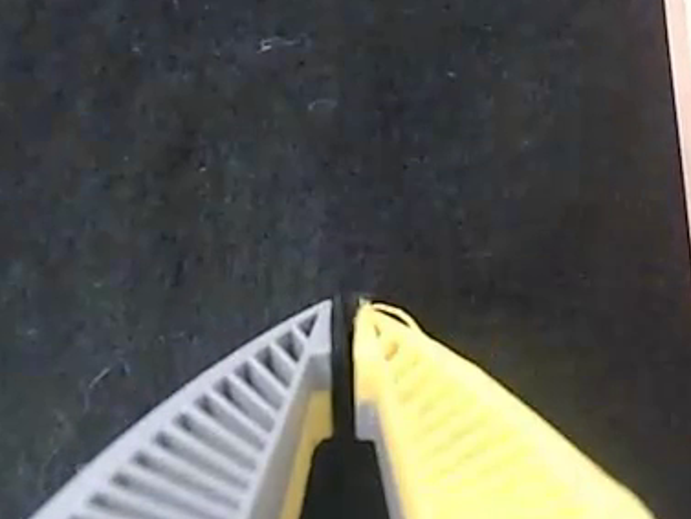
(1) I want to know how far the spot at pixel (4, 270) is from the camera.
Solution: ~14.0 centimeters.
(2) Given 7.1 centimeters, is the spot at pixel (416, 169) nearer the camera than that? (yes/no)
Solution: No.
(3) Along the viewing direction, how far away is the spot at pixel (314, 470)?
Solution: ~13.3 centimeters.
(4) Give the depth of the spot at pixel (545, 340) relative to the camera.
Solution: ~13.4 centimeters.
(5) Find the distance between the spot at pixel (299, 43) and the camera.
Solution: ~13.8 centimeters.
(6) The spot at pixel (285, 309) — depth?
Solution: ~13.7 centimeters.
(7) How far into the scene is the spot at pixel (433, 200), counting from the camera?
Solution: ~13.5 centimeters.
